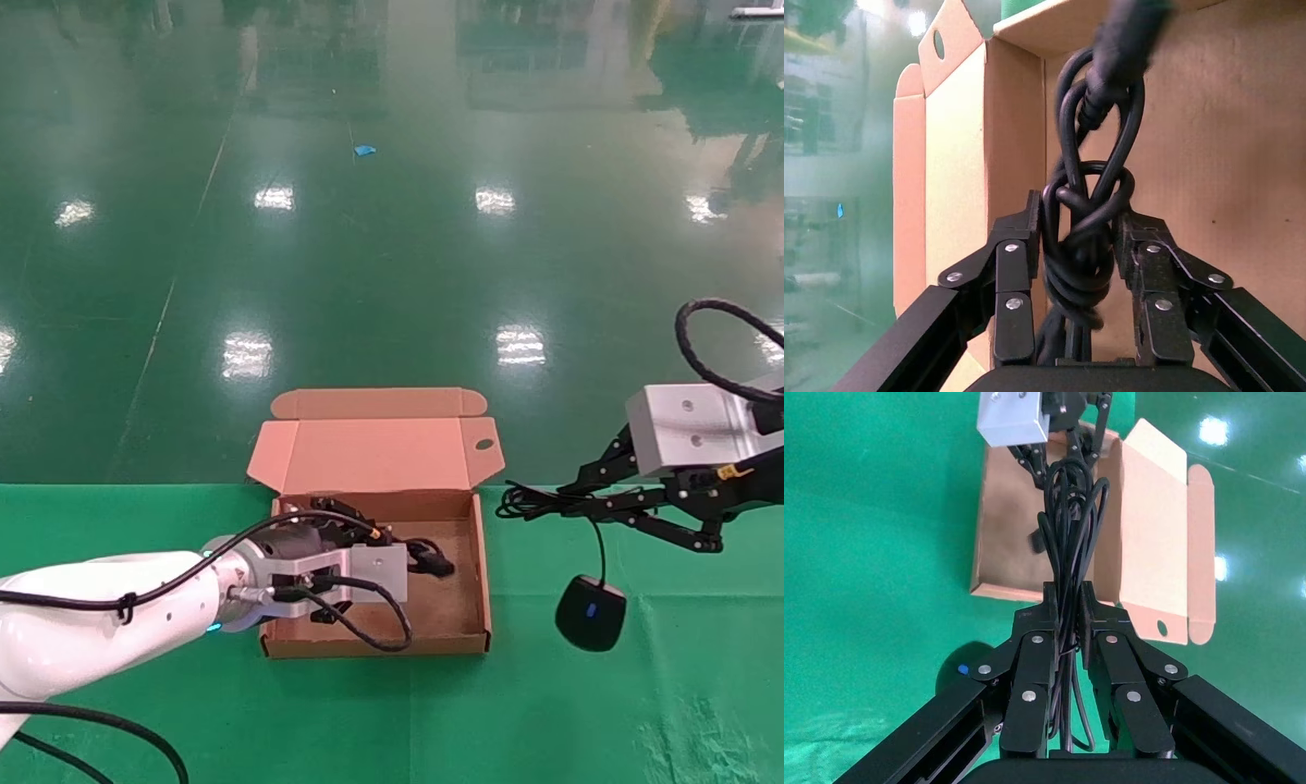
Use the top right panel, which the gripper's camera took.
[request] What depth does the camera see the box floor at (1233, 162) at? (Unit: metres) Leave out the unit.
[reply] 0.189
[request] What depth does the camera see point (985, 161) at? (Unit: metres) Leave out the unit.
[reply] 0.244
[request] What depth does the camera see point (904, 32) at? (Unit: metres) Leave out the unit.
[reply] 0.411
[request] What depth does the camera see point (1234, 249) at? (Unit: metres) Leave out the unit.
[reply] 0.190
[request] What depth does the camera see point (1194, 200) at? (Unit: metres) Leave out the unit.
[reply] 0.203
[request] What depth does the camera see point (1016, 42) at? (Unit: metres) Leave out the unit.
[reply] 0.247
